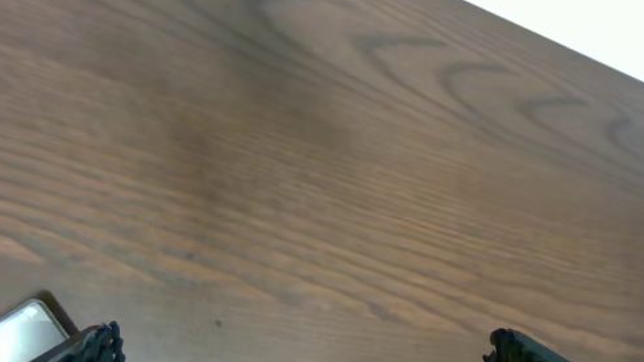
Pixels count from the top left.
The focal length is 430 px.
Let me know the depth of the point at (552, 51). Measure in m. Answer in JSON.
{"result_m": 0.525}
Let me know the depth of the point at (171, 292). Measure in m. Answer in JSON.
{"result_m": 0.302}
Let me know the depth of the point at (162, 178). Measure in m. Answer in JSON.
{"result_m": 0.319}
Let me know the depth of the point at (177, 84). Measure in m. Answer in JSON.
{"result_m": 0.341}
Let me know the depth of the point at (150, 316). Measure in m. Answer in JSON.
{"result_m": 0.293}
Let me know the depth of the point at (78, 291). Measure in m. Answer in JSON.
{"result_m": 0.280}
